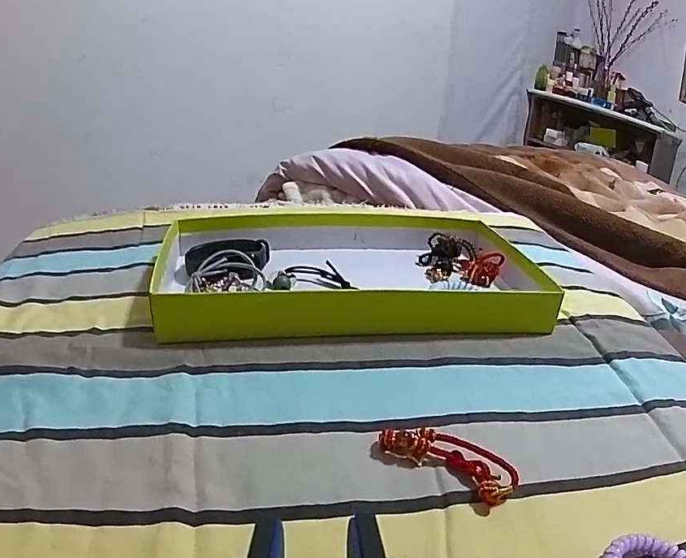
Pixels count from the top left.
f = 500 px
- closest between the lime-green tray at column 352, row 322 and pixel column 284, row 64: lime-green tray at column 352, row 322
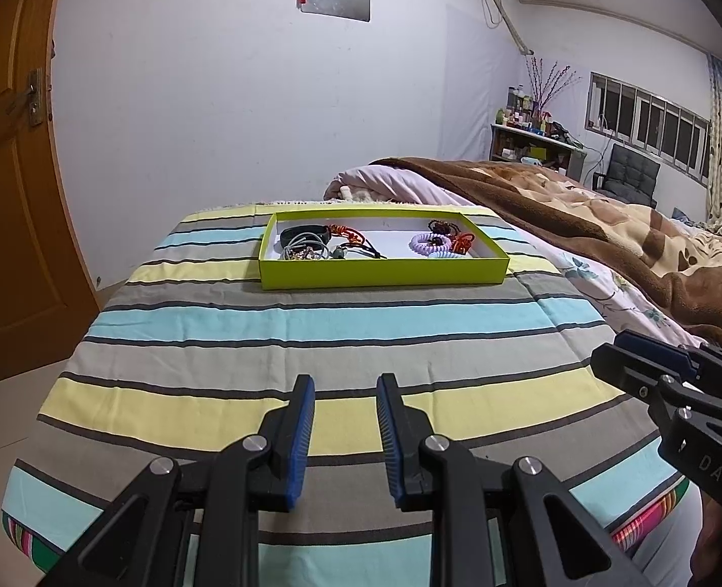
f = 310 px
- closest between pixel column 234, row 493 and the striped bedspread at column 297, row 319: pixel column 234, row 493
